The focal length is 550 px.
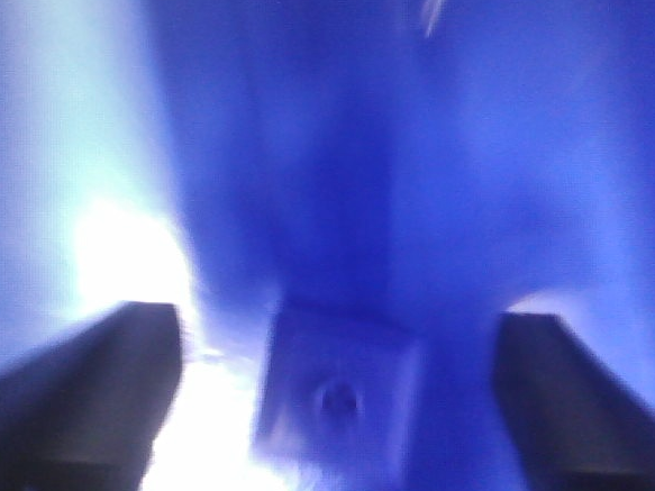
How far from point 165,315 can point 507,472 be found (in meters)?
0.151

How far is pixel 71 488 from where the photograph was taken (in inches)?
2.97

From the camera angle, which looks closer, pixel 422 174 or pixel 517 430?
pixel 517 430

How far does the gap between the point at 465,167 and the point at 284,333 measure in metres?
0.096

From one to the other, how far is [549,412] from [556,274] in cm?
14.0

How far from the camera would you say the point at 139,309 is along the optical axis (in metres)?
0.107

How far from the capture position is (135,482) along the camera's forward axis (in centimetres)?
8.9

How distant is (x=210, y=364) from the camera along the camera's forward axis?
195 millimetres

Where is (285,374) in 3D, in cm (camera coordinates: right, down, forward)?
(-1.2, 3.8, 16.7)

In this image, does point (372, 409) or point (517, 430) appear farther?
point (372, 409)

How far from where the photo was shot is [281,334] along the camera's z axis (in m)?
0.175

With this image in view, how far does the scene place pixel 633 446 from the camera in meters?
0.074

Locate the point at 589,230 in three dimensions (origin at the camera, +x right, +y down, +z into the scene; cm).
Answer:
(9.9, -0.6, 21.2)

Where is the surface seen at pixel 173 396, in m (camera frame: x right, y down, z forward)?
(-0.031, 0.030, 0.113)

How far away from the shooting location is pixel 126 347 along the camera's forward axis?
0.097 m

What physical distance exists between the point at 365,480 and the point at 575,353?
4.41 inches

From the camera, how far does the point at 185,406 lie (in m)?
0.191

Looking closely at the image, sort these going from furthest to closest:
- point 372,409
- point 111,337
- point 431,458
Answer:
point 431,458, point 372,409, point 111,337

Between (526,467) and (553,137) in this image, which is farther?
(553,137)

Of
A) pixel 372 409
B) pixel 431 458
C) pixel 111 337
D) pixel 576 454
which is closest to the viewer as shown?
pixel 576 454

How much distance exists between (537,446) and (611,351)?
5.71 inches

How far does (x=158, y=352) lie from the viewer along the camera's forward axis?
0.103 metres
